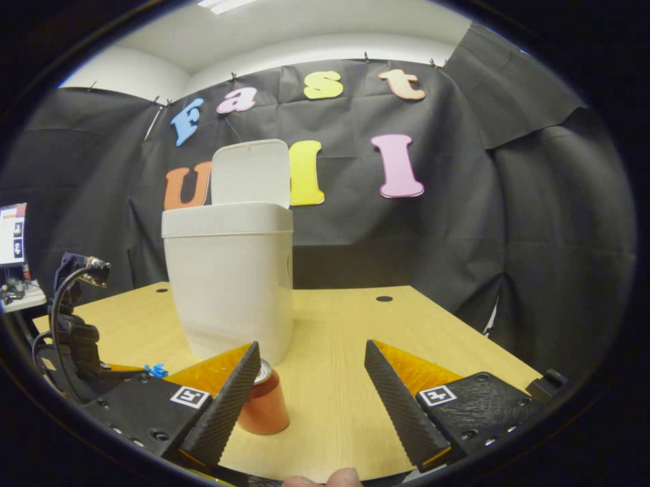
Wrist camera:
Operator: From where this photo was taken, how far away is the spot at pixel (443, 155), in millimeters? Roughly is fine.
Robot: 690 mm
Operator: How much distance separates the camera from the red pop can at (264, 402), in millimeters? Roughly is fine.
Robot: 132 mm
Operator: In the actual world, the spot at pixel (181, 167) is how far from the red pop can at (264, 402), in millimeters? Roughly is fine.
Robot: 1181 mm
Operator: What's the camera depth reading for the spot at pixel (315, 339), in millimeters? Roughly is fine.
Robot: 422 mm
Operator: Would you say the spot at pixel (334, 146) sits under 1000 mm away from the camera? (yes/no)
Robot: Yes
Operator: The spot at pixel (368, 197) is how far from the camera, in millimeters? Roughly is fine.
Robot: 755 mm
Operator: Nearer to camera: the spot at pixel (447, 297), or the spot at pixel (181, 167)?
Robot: The spot at pixel (447, 297)
